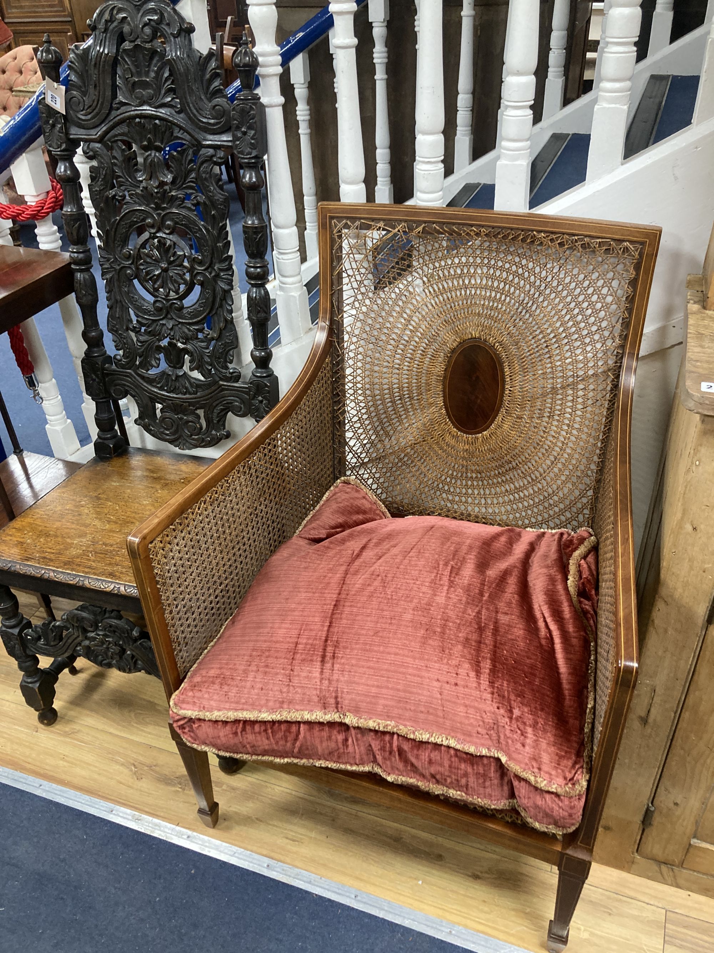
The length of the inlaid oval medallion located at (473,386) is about 15 cm.
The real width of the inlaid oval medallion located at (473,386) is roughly 9 cm.
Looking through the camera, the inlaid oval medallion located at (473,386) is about 168 cm away.
